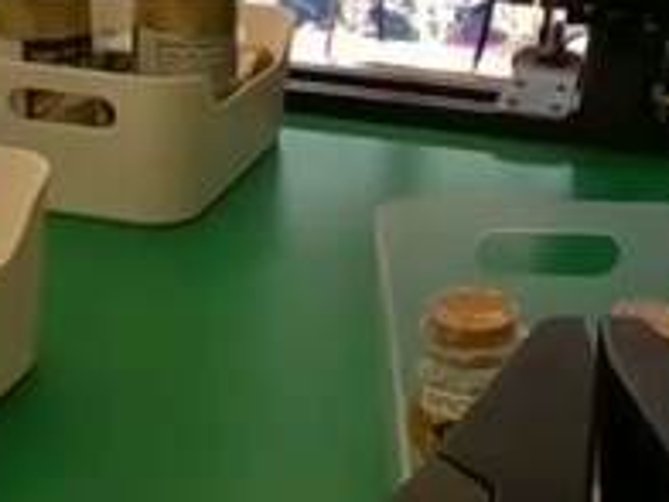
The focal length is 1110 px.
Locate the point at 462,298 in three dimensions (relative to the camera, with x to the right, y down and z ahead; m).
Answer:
(0.045, 0.016, 0.380)

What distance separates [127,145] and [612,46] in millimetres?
349

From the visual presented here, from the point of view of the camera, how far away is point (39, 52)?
1.865 ft

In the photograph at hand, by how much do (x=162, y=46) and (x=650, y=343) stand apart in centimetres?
54.1

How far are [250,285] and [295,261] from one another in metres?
0.034

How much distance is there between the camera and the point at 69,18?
57.0cm

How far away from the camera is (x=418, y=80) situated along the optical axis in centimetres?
81.0

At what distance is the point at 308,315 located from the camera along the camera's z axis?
1.673ft

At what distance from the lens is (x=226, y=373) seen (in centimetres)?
46.4

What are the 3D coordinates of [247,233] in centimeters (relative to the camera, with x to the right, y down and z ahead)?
(-4.4, -1.0, 59.0)

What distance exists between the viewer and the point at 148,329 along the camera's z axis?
49.5 cm

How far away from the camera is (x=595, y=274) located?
17.52 inches

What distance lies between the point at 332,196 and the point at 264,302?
133 mm

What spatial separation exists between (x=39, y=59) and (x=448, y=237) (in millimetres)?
264

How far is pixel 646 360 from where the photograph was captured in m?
0.092

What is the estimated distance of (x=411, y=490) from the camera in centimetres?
7.1

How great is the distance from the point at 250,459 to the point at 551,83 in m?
0.484

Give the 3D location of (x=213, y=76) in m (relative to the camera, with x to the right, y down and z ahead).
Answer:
(-0.066, -0.098, 0.623)
